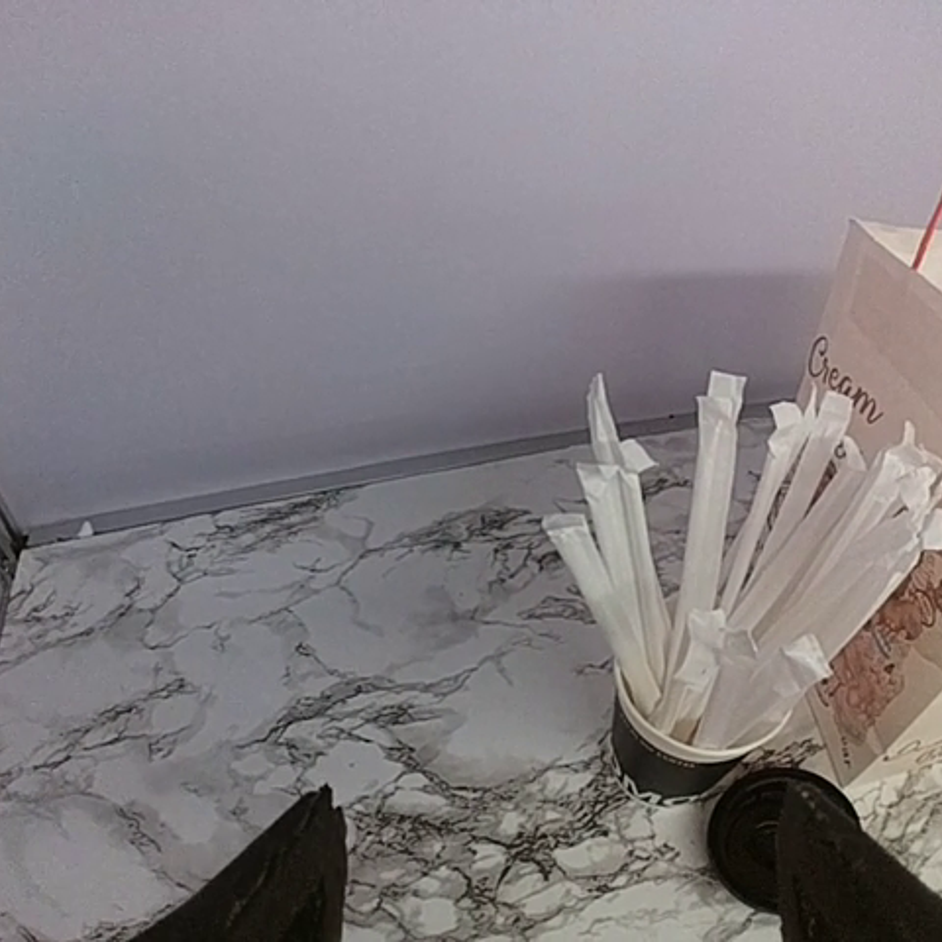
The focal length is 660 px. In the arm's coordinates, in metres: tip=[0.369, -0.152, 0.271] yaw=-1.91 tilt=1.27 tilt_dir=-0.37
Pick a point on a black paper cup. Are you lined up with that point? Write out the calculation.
Black paper cup: at (662, 770)
Going straight down, the gripper lands: below the picture
Offset right in the picture ≈ 0.067 m
Offset up in the picture ≈ 0.094 m
Picture right, in the arm's axes = (cos(yaw), sin(yaw)) = (cos(-1.91), sin(-1.91)) = (-0.333, -0.943)
Picture up, in the arm's axes = (-sin(yaw), cos(yaw)) = (0.943, -0.333)
Move = offset right * picture right + offset up * picture up = 0.067 * (-0.333, -0.943) + 0.094 * (0.943, -0.333) = (0.066, -0.094) m
Goal = tip + move = (0.369, -0.152) + (0.066, -0.094) = (0.435, -0.246) m
Length of the move = sqrt(0.066^2 + (-0.094)^2) = 0.115 m
Lined up (within 0.02 m)? 0.115 >= 0.02, so no
